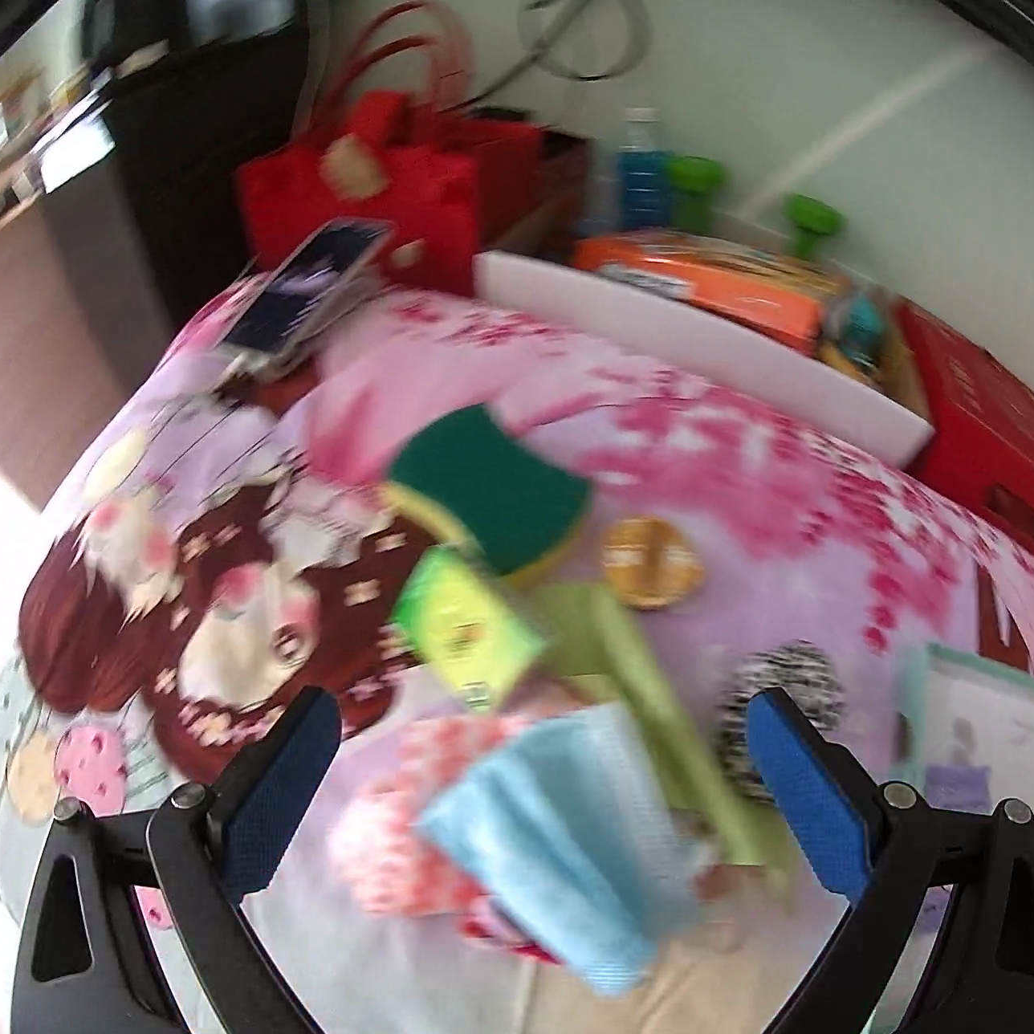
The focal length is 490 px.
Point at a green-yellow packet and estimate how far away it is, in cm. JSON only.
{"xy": [466, 618], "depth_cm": 19.9}
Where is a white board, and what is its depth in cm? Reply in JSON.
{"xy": [702, 344], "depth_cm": 35.0}
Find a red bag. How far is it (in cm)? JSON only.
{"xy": [365, 192], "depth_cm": 34.5}
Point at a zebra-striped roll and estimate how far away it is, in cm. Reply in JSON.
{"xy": [807, 670], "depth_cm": 19.6}
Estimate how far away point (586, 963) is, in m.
0.107
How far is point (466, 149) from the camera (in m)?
0.301
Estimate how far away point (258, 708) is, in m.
0.202
